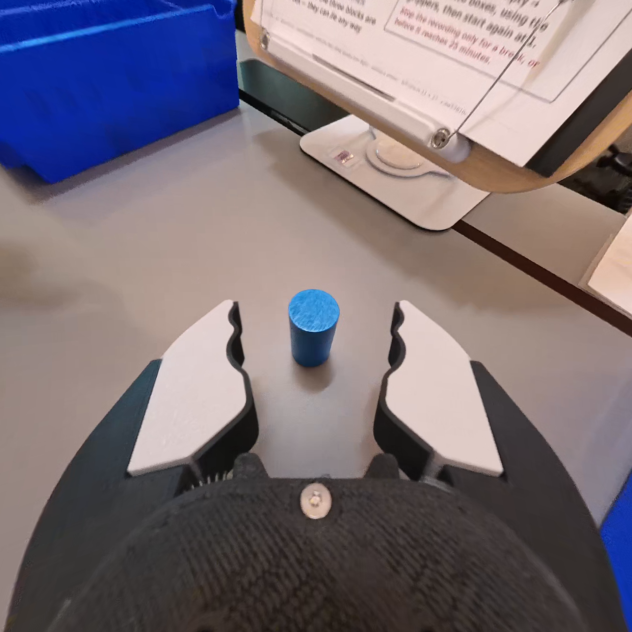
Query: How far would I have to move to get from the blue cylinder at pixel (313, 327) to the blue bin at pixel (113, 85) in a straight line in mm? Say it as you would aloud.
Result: Three hundred thirty-four millimetres
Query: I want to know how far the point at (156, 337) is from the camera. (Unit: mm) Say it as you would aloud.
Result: Two hundred five millimetres
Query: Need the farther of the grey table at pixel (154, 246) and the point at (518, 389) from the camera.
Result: The grey table at pixel (154, 246)
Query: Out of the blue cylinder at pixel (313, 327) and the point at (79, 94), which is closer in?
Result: The blue cylinder at pixel (313, 327)
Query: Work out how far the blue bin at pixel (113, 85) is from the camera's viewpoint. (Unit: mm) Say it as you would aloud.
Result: Two hundred sixty-six millimetres
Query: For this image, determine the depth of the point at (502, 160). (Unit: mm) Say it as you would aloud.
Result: One hundred sixty-eight millimetres
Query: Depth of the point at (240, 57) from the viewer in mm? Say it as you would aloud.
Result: Four hundred seventy-seven millimetres
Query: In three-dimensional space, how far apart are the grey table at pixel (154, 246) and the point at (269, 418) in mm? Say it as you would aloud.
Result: One hundred ninety-four millimetres
